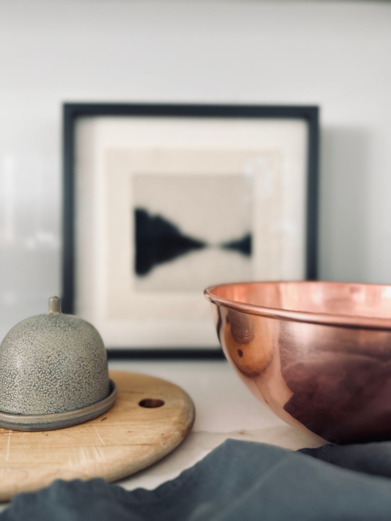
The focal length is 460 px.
What distance is the framed artwork at (x=181, y=215) from the camera at (centimetres)? Digits only.
Answer:
55.1
Find the distance between the black picture frame at (x=176, y=113) and the camera. Use centimetres. Digits only.
Answer:
53.9
How distant is the black picture frame at (x=176, y=113) from point (x=229, y=134) (centimetres)? Digits only.
Answer:
6.8
Under 120 cm from the camera, point (x=245, y=199)?
Answer:
Yes
How far does point (x=94, y=77) lie from the point of view of this shot (centimetres)? Digits only.
Answer:
57.0
how far is it point (x=94, y=77) to the framed artwork at (x=181, y=215)
Use centimetres. Digits only.
Answer:
20.6
Taking 20 cm as the threshold, is point (x=382, y=15) beyond it from the camera?
Answer:
Yes
Work out how far point (x=229, y=134) is from the camera's viewpoint. Use centimetres. Digits only.
Answer:
54.9
